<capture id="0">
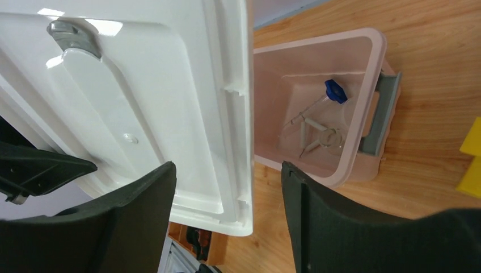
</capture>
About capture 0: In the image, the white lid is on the left.
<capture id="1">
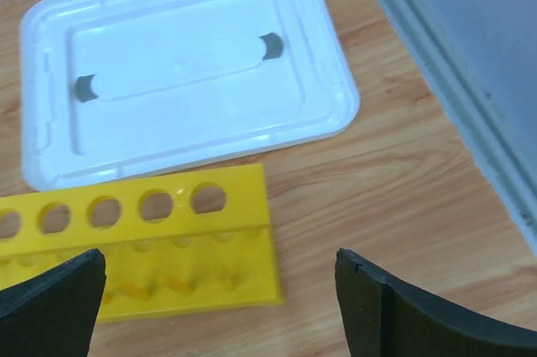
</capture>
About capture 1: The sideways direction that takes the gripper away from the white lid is right.
